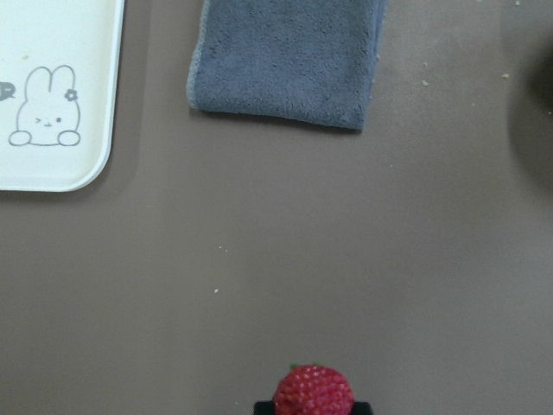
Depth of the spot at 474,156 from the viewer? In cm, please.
25.7 cm
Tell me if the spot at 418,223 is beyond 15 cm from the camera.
Yep
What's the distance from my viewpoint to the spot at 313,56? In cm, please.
27.2 cm
